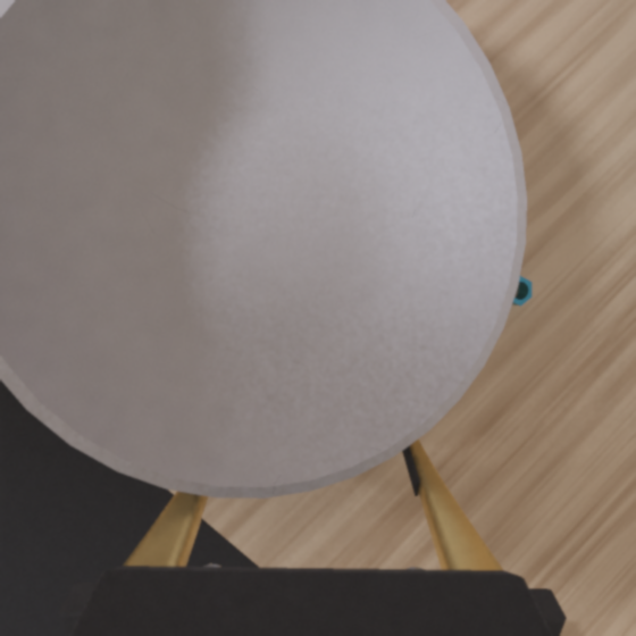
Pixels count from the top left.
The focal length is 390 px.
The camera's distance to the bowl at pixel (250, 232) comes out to 12.1 centimetres.
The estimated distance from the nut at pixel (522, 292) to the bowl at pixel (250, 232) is 10.2 centimetres.
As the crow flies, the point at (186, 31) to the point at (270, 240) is 5.7 centimetres.
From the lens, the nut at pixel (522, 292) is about 14.7 centimetres away.
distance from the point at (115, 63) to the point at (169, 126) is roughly 1.9 centimetres
